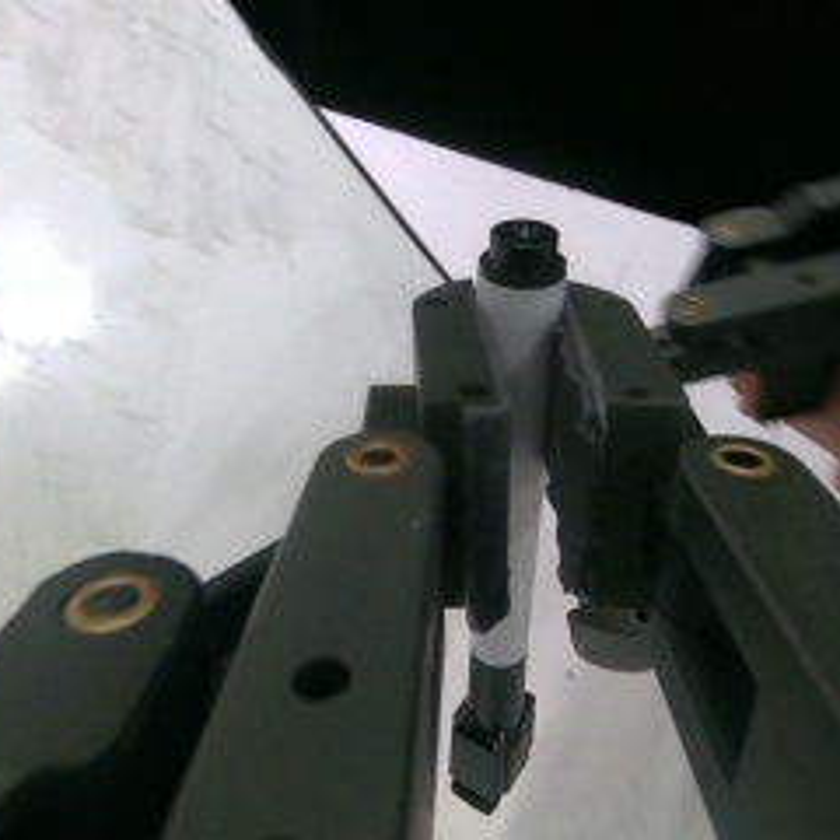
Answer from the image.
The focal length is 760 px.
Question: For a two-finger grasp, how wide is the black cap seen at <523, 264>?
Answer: Approximately 1.0 centimeters.

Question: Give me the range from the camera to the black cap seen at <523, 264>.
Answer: 10.2 centimeters or so.

